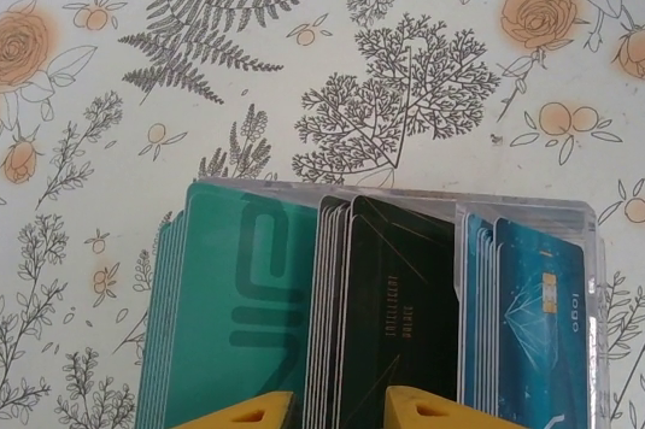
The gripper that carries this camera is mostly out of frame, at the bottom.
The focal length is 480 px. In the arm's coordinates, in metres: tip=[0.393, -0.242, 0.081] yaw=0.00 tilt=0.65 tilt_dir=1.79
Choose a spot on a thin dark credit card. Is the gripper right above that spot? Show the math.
Thin dark credit card: pixel (402, 297)
Where the gripper would land: (350, 404)
Offset right in the picture ≈ 0.012 m
Offset up in the picture ≈ 0.024 m
Picture right, in the arm's axes = (cos(yaw), sin(yaw)) = (cos(0.00), sin(0.00)) = (1.000, 0.000)
Picture up, in the arm's axes = (-sin(yaw), cos(yaw)) = (0.000, 1.000)
Move = offset right · picture right + offset up · picture up = 0.012 · (1.000, 0.000) + 0.024 · (0.000, 1.000) = (0.012, 0.024) m
Goal = tip + move = (0.393, -0.242) + (0.012, 0.024) = (0.405, -0.218) m
Length of the move = √(0.012² + 0.024²) = 0.027 m
Lined up (within 0.02 m)? 0.027 ≥ 0.02, so no
